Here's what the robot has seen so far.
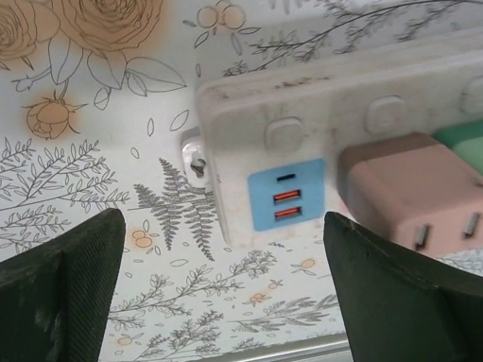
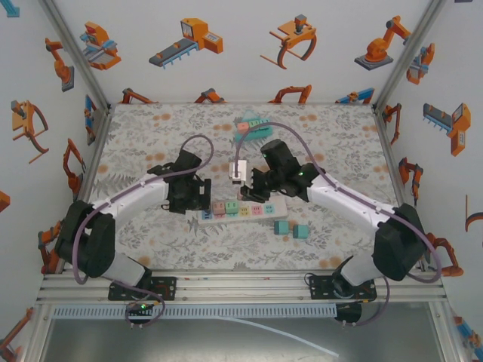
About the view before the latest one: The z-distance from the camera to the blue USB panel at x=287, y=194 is 16.8 cm.
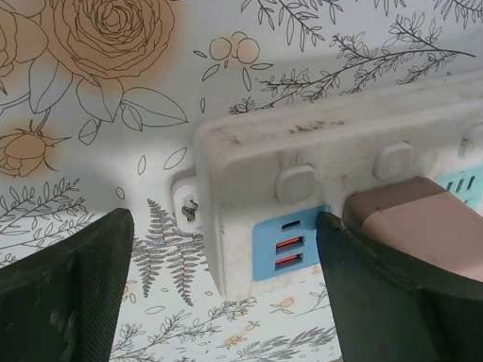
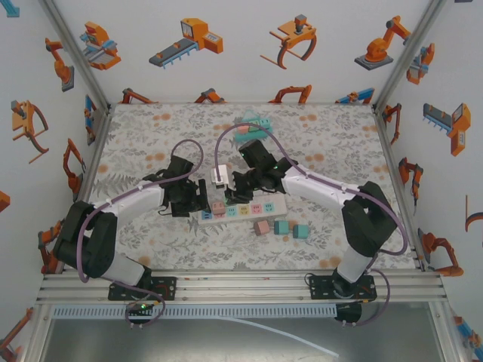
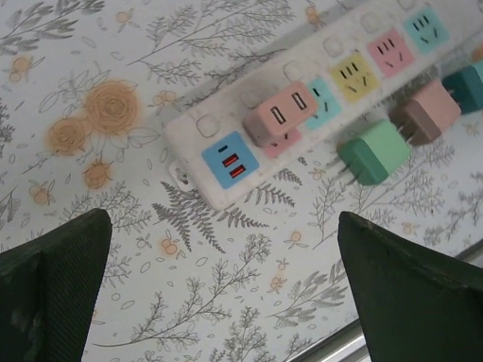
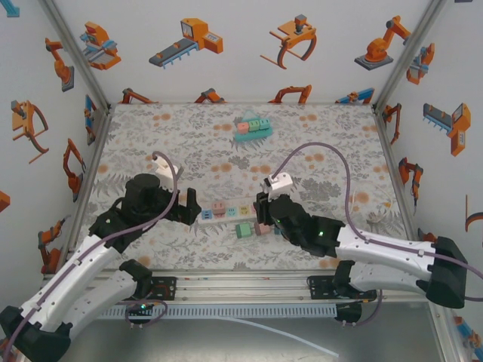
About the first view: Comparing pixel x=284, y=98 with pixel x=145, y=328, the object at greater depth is pixel x=145, y=328.
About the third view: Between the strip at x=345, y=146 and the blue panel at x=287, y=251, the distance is 5.0 cm.
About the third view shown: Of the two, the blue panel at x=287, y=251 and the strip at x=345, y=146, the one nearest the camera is the strip.
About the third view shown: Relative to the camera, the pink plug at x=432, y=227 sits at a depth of 13.3 cm.
